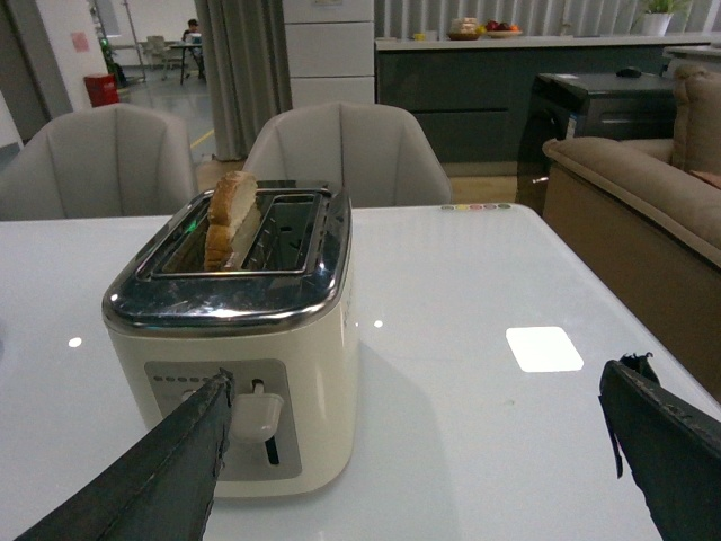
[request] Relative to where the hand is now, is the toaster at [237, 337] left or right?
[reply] The answer is left.
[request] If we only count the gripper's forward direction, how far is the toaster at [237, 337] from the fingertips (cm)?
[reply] Estimated 12.2 cm.
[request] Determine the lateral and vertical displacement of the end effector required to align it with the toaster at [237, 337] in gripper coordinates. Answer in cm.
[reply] The gripper should go 7.8 cm to the left and 8.4 cm down.
